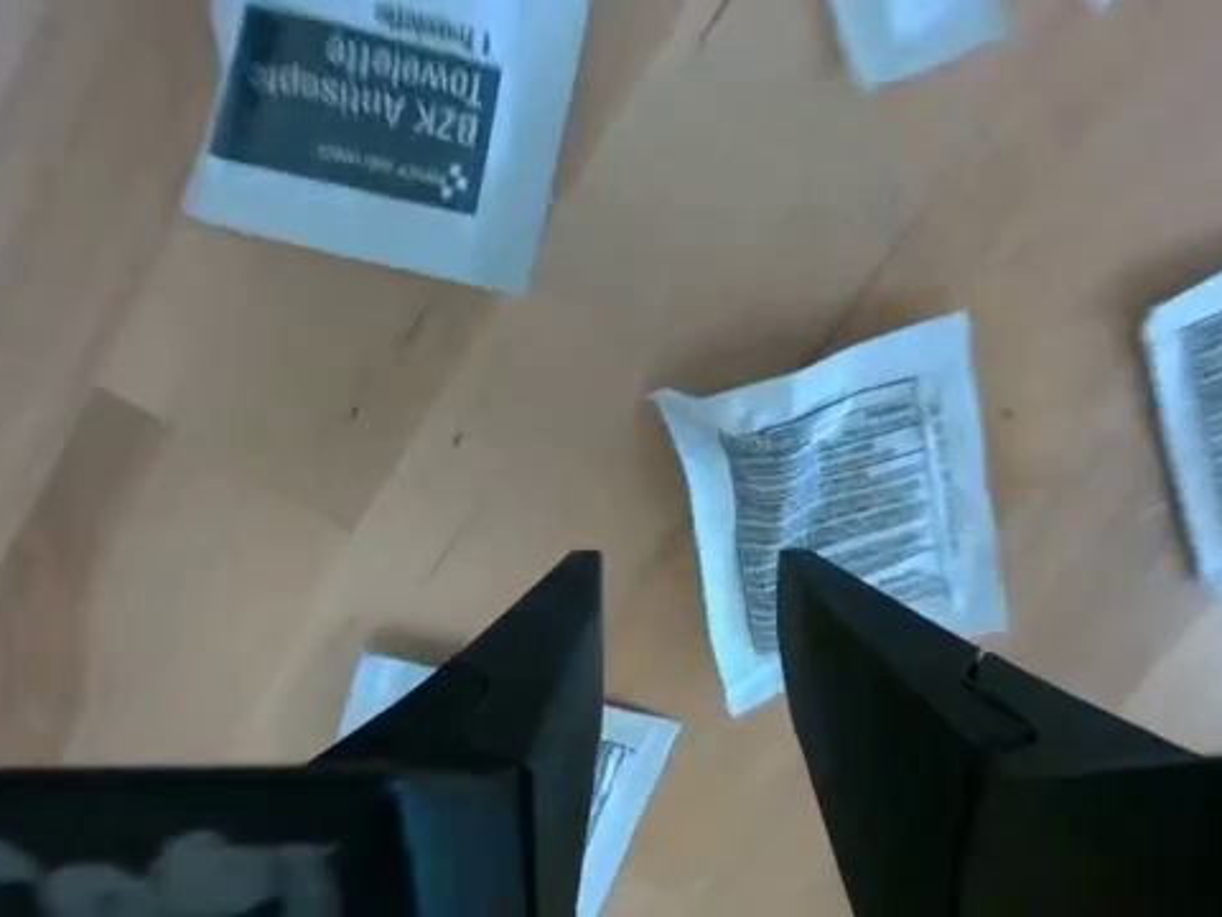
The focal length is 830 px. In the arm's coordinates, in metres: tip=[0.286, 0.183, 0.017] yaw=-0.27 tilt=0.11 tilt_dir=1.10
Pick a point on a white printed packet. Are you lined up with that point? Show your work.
White printed packet: pixel (843, 505)
Spot straight below the gripper: (692, 530)
Error right in the image ≈ 0.024 m
Error up in the image ≈ 0.004 m
Image right, in the arm's axes = (cos(yaw), sin(yaw)) = (cos(-0.27), sin(-0.27)) = (0.964, -0.267)
Image up, in the arm's axes = (-sin(yaw), cos(yaw)) = (0.267, 0.964)
Move = error right · image right + error up · image up = 0.024 · (0.964, -0.267) + 0.004 · (0.267, 0.964) = (0.024, -0.003) m
New position = tip + move = (0.286, 0.183) + (0.024, -0.003) = (0.310, 0.180) m
Length of the move = √(0.024² + (-0.003)²) = 0.024 m
Lined up (within 0.02 m)? 0.024 ≥ 0.02, so no
